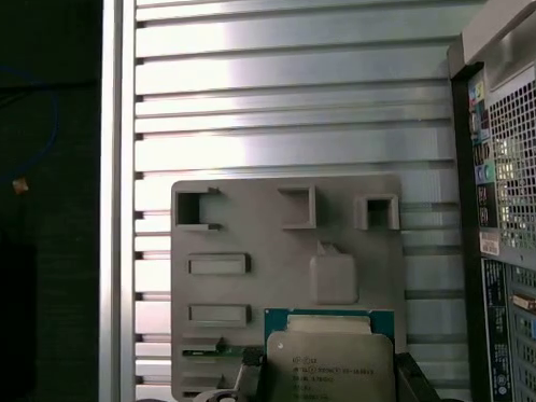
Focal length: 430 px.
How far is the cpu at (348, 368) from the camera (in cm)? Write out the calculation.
Real size ≈ 4.4 cm
Edges: (266, 368), (394, 368)
Apparent size = 394 − 266 = 128 px
Distance = focal length × real size ÷ apparent size = 430 × 4.4 ÷ 128 = 14.8 cm
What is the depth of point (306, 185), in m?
0.39
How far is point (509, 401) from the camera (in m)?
0.33
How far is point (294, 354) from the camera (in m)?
0.15
